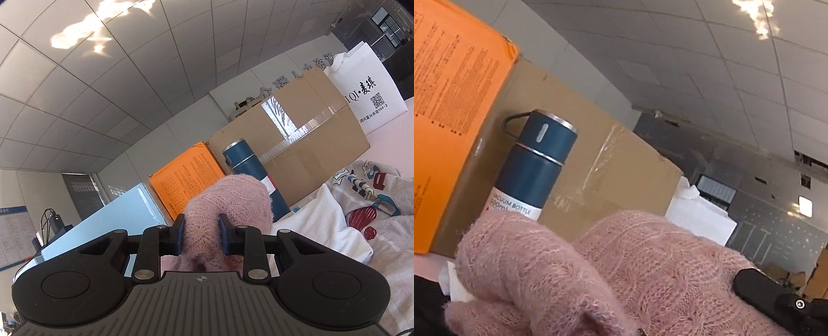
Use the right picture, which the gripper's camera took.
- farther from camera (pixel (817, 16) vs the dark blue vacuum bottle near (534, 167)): pixel (817, 16)
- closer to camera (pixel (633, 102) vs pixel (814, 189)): pixel (814, 189)
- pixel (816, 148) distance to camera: 4.2 meters
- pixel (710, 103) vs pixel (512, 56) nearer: pixel (512, 56)
